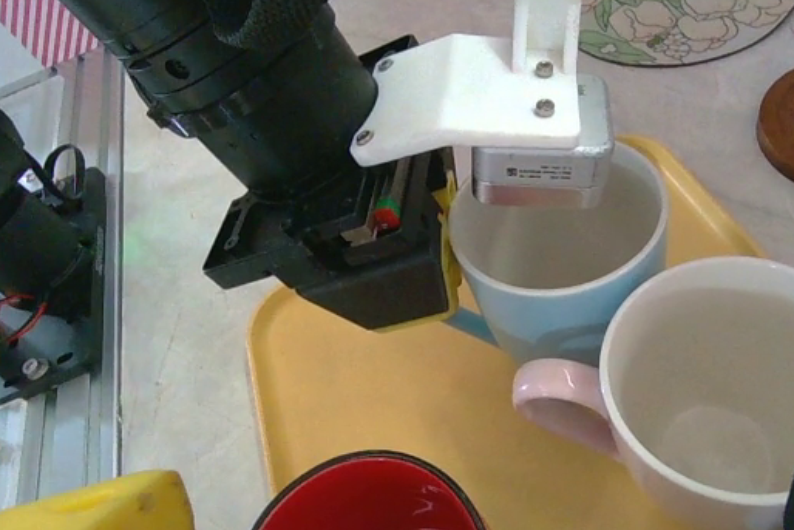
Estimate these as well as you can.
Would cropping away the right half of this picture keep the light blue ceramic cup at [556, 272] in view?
No.

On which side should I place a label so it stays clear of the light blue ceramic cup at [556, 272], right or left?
Left.

